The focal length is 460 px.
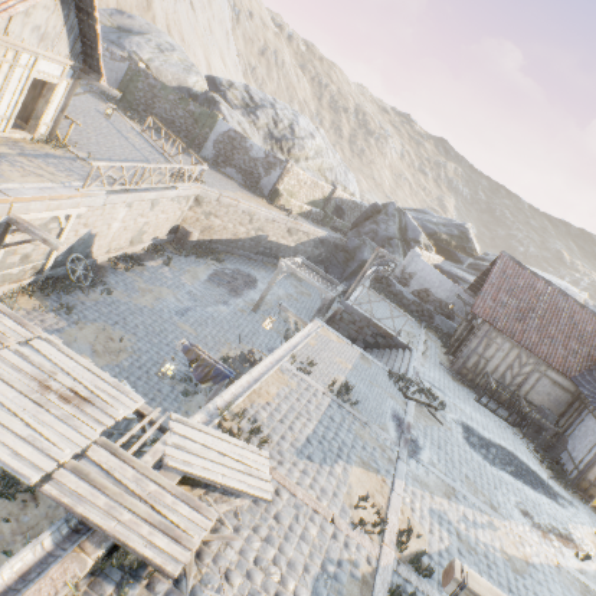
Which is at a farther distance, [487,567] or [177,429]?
[487,567]

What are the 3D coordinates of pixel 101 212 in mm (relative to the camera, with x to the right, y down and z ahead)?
(-6844, -3103, 17281)

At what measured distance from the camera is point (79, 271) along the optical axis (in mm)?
17421

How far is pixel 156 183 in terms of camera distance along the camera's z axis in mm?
20425

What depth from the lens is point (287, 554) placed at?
7.50m

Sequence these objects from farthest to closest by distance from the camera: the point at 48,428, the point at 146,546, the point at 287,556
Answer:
1. the point at 287,556
2. the point at 48,428
3. the point at 146,546

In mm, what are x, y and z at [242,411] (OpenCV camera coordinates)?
(-1058, 2291, 9791)

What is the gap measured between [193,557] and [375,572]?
3.33 m

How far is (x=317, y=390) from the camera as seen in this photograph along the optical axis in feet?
41.5

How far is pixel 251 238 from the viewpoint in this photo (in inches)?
1181

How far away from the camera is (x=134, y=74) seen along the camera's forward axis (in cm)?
3258

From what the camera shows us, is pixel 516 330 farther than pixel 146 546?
Yes

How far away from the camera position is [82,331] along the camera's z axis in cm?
1535

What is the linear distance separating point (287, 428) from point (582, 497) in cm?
1324

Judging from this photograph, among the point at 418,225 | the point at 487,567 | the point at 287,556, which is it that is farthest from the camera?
the point at 418,225

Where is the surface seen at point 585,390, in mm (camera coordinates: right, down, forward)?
(11896, 3828, 17868)

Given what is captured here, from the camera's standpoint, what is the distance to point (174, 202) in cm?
2325

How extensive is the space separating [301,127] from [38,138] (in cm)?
2940

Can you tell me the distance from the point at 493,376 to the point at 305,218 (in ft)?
65.6

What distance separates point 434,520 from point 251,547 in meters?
4.98

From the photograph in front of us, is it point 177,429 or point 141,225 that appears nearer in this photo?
point 177,429

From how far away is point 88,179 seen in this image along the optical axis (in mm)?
15419

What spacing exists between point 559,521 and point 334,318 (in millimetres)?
12057
